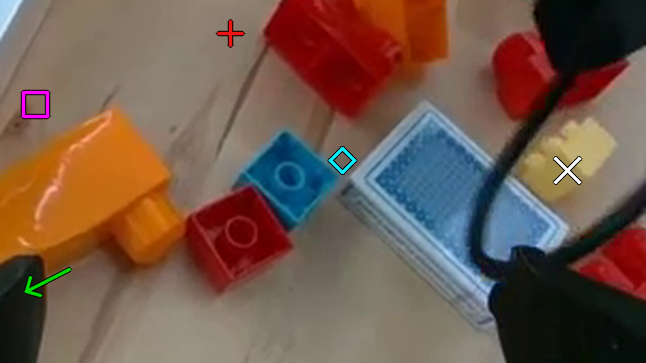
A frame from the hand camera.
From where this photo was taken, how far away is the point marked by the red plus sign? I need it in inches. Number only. 13.7
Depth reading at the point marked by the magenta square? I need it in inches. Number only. 11.4
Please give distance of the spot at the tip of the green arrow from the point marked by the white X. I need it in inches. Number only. 12.1
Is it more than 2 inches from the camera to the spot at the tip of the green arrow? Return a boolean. true
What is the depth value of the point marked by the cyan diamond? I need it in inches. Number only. 13.3
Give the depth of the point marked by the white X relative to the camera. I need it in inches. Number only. 14.0
